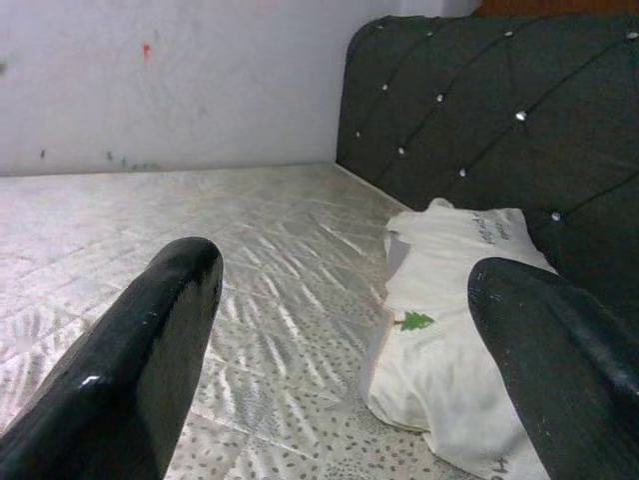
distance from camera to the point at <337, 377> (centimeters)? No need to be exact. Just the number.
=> 61
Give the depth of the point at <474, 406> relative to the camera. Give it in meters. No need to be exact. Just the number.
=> 0.49
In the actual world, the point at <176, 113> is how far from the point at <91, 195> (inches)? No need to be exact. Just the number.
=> 15
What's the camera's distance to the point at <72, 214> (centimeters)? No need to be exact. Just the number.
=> 100
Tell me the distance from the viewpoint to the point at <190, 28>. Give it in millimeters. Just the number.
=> 1239
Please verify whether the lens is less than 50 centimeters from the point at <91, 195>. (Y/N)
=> N.
